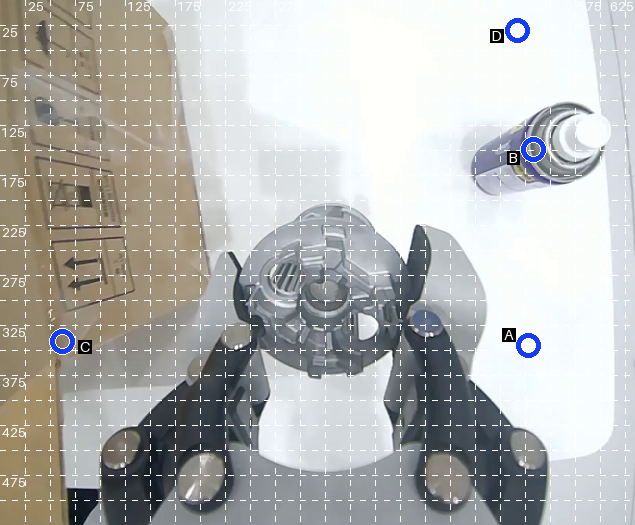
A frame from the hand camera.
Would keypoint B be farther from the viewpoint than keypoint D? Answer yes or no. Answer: No
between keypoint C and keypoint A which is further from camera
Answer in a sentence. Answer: Keypoint A is farther.
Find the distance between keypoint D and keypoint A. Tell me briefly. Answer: Somewhere around 270 millimetres.
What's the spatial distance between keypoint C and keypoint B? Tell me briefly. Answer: ~263 millimetres
